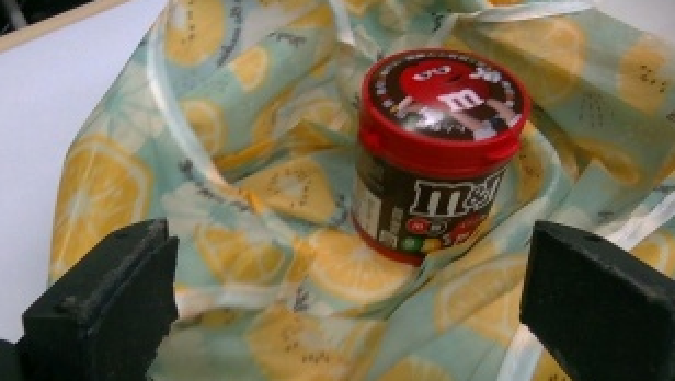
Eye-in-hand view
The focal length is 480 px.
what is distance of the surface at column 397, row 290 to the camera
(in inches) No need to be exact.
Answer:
8
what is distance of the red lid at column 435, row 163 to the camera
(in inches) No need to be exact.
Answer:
7
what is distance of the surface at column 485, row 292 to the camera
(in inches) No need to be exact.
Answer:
6
